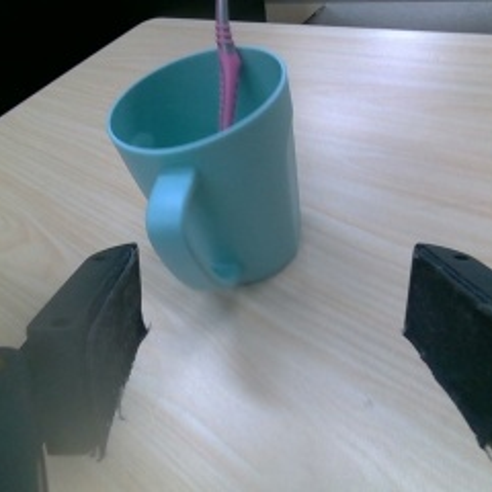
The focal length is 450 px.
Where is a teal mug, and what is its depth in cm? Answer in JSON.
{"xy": [212, 175], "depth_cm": 18.3}
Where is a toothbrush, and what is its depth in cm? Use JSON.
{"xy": [228, 54], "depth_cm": 21.8}
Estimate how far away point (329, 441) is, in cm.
18.2
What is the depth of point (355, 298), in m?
0.225
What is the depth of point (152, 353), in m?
0.234
